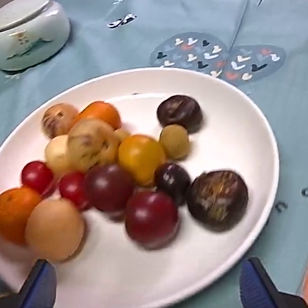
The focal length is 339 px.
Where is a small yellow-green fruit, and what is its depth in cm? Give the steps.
Pixel: (174, 141)
Opposite edges: (167, 126), (184, 158)
Span in pixels = sqrt((184 - 167)^2 + (158 - 126)^2) = 36 px
Actual span: about 3.1 cm
Distance = focal length * actual span / span in pixels = 339 * 3.1 / 36 = 29.2 cm
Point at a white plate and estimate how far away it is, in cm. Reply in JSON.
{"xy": [226, 254], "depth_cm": 21.1}
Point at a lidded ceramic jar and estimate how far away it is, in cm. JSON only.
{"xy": [25, 40], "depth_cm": 42.5}
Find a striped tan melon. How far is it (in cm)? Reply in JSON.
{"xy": [91, 145], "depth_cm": 25.1}
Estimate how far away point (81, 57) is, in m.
0.445
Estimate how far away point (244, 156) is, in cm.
26.9
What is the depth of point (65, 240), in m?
0.234
